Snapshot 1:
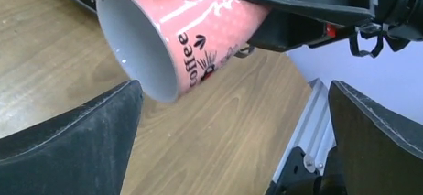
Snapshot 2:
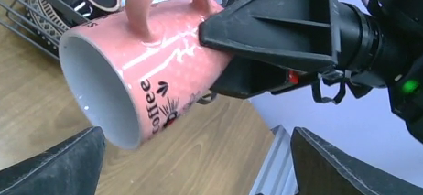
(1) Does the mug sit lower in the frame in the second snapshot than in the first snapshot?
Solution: yes
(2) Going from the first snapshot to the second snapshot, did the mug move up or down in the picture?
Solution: down
